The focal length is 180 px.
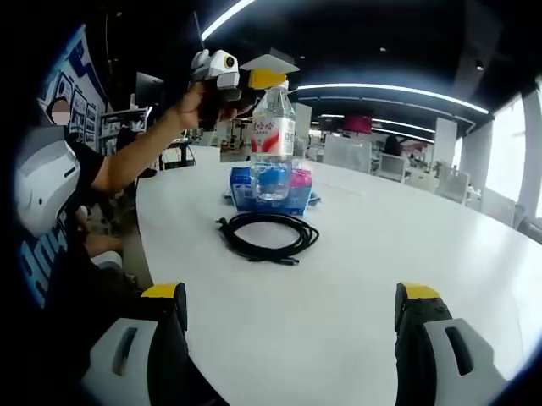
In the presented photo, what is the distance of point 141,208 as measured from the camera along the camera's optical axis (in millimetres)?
311

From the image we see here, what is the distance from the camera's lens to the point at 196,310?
0.13 metres

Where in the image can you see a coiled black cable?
[271, 235]

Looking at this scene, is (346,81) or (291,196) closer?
(291,196)

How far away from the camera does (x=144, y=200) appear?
0.36 m

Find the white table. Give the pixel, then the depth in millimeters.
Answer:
(381, 254), 246 millimeters

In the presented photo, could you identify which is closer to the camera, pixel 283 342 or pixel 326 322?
pixel 283 342

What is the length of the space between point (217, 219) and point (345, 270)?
0.757 feet

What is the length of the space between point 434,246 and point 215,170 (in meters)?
0.80

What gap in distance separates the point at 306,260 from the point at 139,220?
31.8 centimetres

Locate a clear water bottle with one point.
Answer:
(273,144)

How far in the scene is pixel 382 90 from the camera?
9.455 ft

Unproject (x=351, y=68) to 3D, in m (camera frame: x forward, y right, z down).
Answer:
(2.353, 1.163, -2.473)

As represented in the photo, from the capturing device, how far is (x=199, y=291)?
15.4 centimetres

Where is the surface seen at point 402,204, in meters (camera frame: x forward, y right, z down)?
(0.516, 0.390, -0.007)

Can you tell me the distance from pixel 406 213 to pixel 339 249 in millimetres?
322

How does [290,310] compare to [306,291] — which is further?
[306,291]

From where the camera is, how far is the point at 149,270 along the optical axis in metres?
0.16

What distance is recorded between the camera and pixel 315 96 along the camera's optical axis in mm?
3961

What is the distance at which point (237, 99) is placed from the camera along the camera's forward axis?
22.3 centimetres
